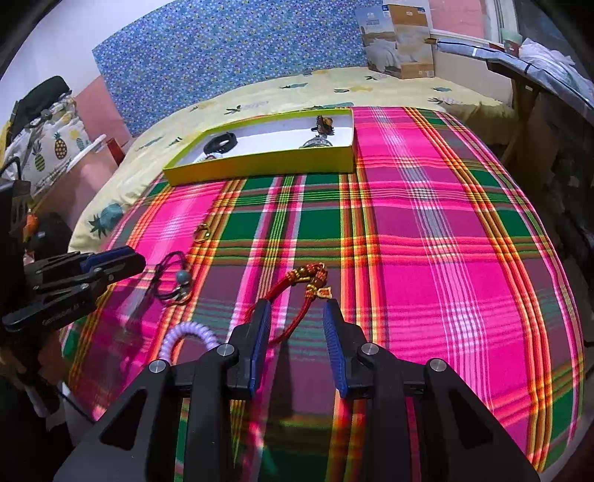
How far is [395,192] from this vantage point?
0.208 metres

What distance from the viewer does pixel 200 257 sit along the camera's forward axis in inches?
7.97

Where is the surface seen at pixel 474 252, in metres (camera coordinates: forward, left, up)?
(0.148, -0.150, -0.003)

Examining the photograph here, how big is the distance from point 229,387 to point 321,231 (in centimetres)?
15.1

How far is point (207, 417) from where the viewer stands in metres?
0.046

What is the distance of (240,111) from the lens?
2.693 feet

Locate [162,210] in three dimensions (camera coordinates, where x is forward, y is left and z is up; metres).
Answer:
(0.276, 0.185, 0.054)

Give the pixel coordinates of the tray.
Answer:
(260,165)

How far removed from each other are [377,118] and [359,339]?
393 mm

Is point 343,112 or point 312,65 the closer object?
point 343,112

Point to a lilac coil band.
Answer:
(188,336)

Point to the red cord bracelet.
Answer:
(297,293)

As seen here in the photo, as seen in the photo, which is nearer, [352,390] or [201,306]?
[352,390]

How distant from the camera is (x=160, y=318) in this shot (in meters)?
0.165

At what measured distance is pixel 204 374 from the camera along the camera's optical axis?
0.209ft

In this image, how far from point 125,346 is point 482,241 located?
0.333m

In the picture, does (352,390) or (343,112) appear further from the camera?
(343,112)

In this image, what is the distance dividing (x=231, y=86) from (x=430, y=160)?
142.9cm

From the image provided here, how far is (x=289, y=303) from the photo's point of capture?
0.515 ft

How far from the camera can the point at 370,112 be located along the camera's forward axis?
369 mm
